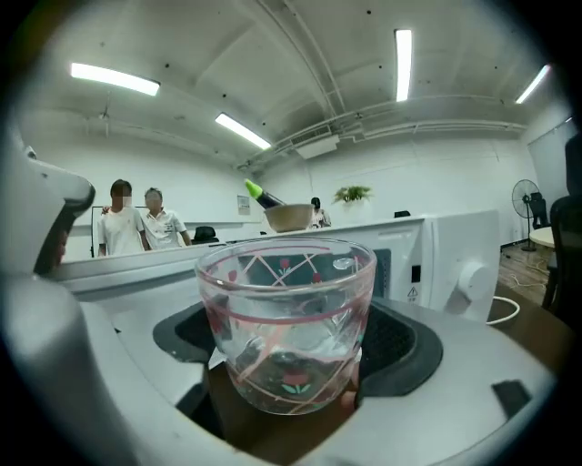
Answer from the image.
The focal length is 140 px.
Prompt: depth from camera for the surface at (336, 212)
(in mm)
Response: The depth is 3284 millimetres.

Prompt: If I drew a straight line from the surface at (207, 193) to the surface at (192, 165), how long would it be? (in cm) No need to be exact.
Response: roughly 77 centimetres

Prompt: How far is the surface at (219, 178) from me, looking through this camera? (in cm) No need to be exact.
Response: Maybe 329 centimetres.

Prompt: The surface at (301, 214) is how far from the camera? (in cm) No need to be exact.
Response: Estimated at 28 centimetres.

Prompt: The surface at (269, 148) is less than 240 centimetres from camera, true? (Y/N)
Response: N

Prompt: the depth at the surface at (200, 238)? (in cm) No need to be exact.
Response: That's 186 centimetres.

